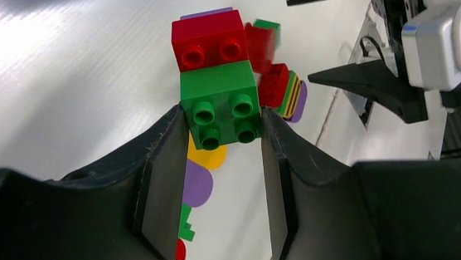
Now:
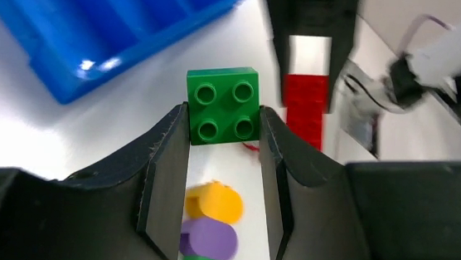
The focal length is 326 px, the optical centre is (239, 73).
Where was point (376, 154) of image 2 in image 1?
[366, 124]
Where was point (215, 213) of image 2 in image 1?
[196, 156]
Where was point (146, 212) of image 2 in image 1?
on the gripper
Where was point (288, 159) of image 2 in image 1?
on the gripper
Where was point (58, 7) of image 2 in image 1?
out of view
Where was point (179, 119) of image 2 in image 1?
on the gripper
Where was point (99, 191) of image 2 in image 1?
on the gripper
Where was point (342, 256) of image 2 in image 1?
on the gripper
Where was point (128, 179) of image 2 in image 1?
on the gripper
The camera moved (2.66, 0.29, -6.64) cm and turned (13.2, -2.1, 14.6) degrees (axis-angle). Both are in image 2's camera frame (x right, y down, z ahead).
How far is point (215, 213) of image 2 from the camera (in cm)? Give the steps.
In image 1: (196, 156)
Lens distortion: small
Corrected for the turn = (196, 156) rotated by (-13.2, 2.1, -14.6) degrees = (239, 249)
Shift in y = 249 − 213 = 36 px
Pixels from centre = 249 − 73 = 176 px
Depth = (focal length × move down − pixels from centre × move ahead) ÷ shift = (326 × 0.29 − 176 × (-6.64)) ÷ 36 = (94.54 − (-1168.64)) ÷ 36 = 1263.18 ÷ 36 = 35.1 cm
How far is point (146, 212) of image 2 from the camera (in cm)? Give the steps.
In image 1: it moves with the camera, so can't triangulate
Depth by eye ≈ 7.6 cm
